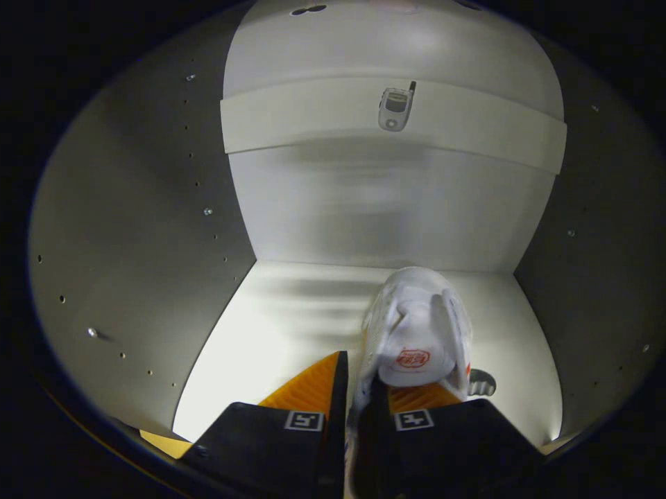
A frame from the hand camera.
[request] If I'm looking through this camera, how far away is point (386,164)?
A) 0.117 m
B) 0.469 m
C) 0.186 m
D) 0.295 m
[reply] C) 0.186 m
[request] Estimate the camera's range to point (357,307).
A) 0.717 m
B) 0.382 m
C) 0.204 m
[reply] C) 0.204 m
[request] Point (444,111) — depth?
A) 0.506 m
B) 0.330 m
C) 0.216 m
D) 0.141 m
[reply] D) 0.141 m
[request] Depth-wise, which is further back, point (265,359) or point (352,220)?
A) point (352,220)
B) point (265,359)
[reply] A) point (352,220)
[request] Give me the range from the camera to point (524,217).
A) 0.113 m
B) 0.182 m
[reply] B) 0.182 m
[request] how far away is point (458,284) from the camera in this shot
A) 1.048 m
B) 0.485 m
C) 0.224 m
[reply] C) 0.224 m
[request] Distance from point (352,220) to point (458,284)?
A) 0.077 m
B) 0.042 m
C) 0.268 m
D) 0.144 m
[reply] D) 0.144 m
